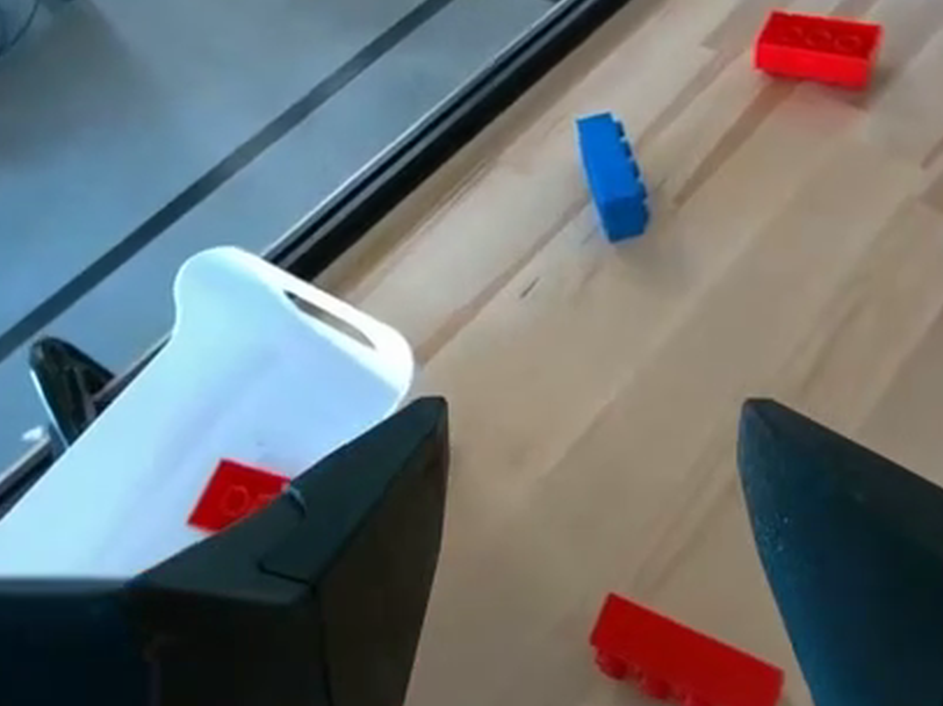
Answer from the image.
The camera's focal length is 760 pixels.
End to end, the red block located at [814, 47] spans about 2.5 inches.
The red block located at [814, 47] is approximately 1.5 inches in width.
